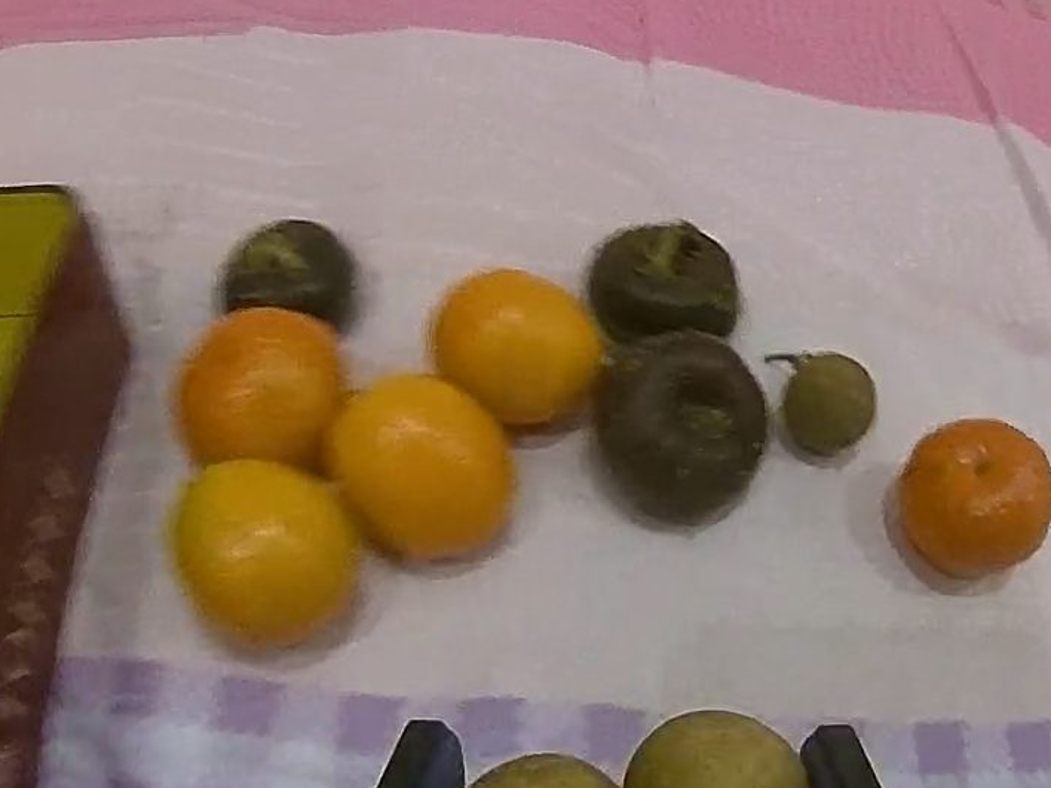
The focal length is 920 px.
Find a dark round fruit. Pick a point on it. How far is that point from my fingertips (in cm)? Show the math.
Where the fingertips would meet: at (623, 742), depth ≈ 13.1 cm
Dark round fruit: at (683, 417), depth ≈ 18.7 cm
Forward = object depth - fingertip depth = 18.7 - 13.1 = 5.6 cm
Right of the fingertips ≈ 1.2 cm
Down from the fingertips ≈ -5.3 cm
Straight-line distance = √(forward² + right² + down²) = √(5.6² + 1.2² + (-5.3)²) = 7.8 cm
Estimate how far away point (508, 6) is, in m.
0.298
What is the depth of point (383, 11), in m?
0.285
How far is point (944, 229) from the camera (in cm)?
26.4
